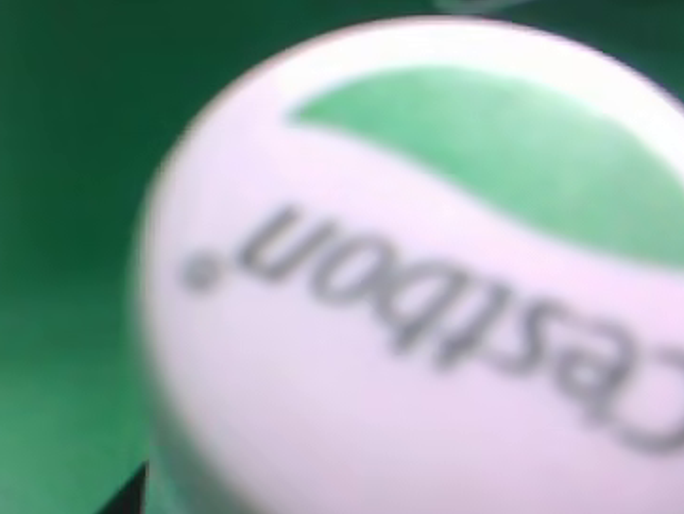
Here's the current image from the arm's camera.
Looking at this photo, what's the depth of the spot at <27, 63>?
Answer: Around 51.7 cm.
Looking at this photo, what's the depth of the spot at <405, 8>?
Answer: Around 53.1 cm.
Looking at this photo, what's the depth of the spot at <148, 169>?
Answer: Around 47.4 cm.
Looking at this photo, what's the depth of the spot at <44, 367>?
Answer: Around 41.5 cm.
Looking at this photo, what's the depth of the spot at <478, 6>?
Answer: Around 52.1 cm.
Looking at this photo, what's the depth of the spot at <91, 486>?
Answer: Around 38.4 cm.
